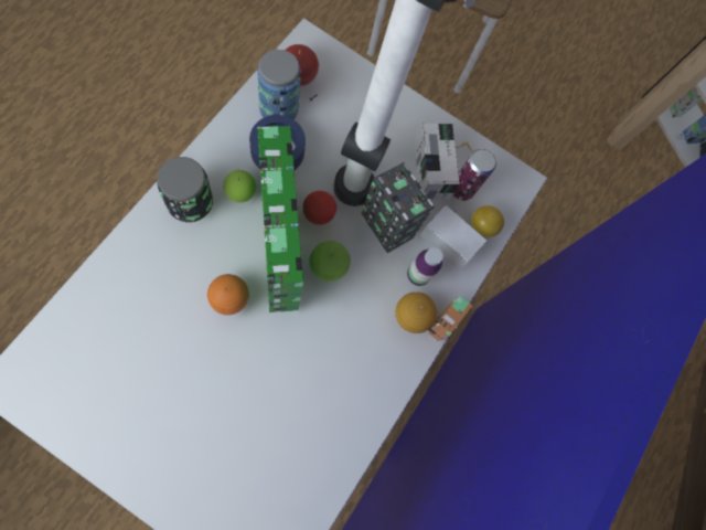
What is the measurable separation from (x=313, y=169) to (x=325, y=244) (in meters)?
0.196

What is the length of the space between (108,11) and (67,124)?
0.505 meters

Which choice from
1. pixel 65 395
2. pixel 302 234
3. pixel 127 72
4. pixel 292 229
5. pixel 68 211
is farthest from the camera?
pixel 127 72

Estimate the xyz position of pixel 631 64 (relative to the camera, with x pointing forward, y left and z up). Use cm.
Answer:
(250.9, -119.6, 85.9)

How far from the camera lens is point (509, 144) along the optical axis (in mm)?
2317

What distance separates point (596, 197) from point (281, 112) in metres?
1.579

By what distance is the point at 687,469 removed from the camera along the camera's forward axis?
79.40 inches

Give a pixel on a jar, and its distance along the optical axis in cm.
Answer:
[184, 189], 102.8 cm

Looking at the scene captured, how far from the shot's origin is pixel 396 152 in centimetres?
122.9

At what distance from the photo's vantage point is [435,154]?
45.58 inches

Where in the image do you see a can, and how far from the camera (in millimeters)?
(474, 173), 1100 millimeters

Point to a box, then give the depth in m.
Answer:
(452, 237), 1.128 m

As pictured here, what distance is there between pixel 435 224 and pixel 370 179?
0.159 m

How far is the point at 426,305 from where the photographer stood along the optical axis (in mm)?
1066

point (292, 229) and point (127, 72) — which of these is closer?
point (292, 229)

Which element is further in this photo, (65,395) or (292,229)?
(65,395)

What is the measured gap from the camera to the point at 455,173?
1.150 m

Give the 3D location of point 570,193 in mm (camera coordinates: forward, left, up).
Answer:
(2286, -852, 278)

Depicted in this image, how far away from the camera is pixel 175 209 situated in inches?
41.89

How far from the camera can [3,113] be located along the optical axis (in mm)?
2092
